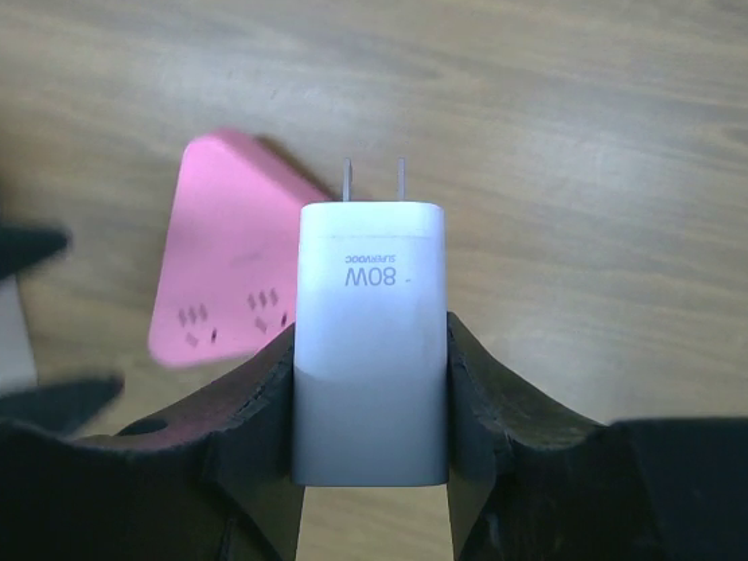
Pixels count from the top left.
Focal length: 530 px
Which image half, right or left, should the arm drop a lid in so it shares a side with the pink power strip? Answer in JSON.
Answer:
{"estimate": "left"}
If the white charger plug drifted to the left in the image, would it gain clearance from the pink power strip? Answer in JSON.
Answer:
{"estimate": "no"}
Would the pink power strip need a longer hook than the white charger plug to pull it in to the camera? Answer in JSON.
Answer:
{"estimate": "yes"}
